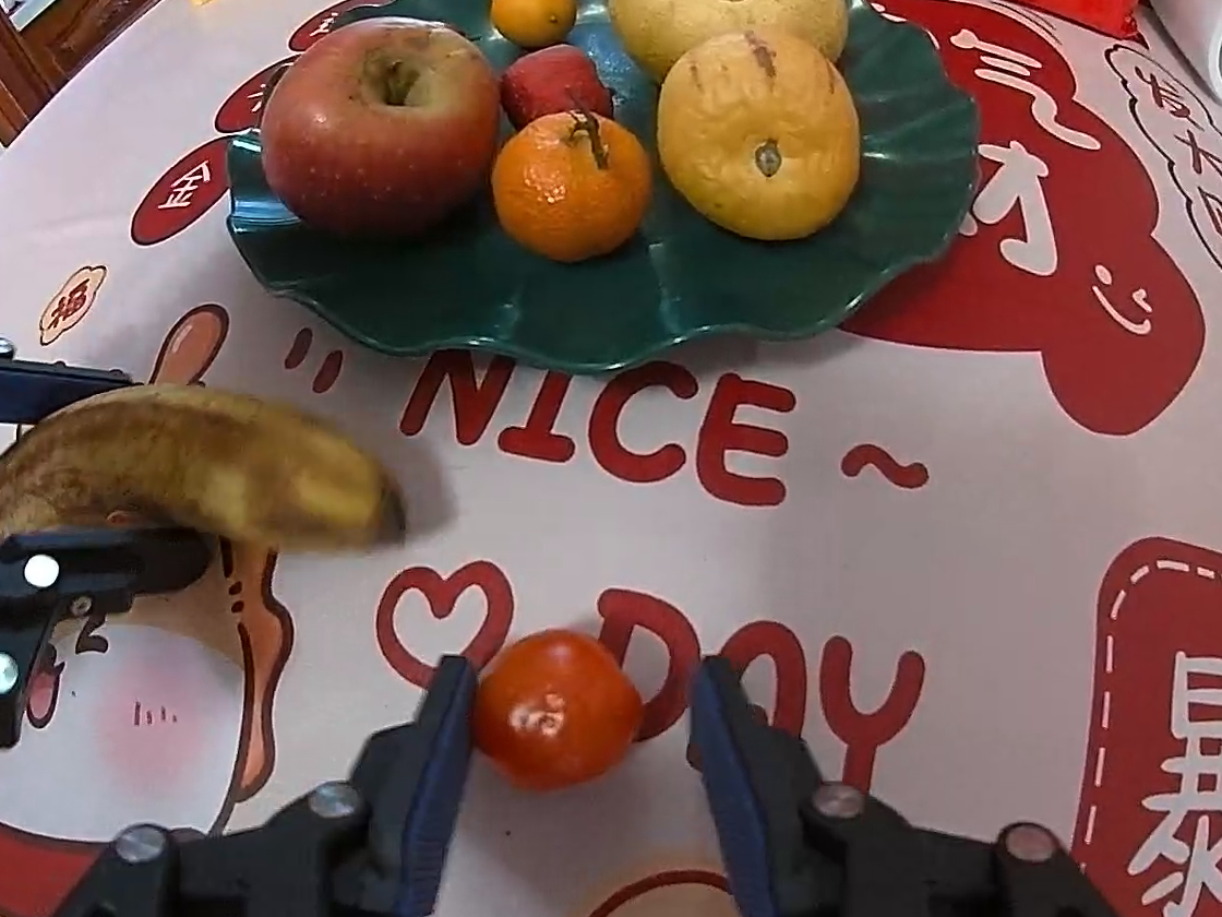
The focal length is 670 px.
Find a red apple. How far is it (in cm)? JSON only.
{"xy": [380, 126], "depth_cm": 13.4}
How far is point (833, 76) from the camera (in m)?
0.123
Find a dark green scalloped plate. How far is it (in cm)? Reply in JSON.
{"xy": [691, 306], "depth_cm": 14.4}
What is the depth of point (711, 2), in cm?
14.6
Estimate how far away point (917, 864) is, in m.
0.061
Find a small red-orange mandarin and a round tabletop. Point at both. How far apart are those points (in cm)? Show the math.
Small red-orange mandarin: pixel (556, 710), depth ≈ 10.7 cm
Round tabletop: pixel (963, 513), depth ≈ 13.5 cm
Gap across the image ≈ 9.7 cm
Depth gap = 13.5 − 10.7 = 2.8 cm
Distance = √(gap across the image² + depth gap²) = √(9.7² + 2.8²) = 10.1 cm
